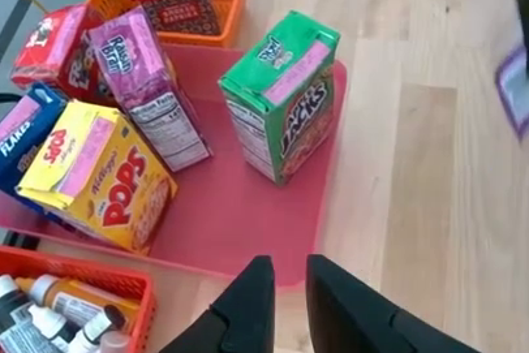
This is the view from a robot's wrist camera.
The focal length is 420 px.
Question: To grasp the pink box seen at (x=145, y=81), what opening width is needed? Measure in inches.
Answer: 1.6 in

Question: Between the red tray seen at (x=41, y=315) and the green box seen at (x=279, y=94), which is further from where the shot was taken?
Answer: the red tray

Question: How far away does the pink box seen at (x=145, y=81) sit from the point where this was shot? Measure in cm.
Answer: 27.5 cm

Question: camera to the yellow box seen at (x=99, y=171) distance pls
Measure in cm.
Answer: 26.8 cm

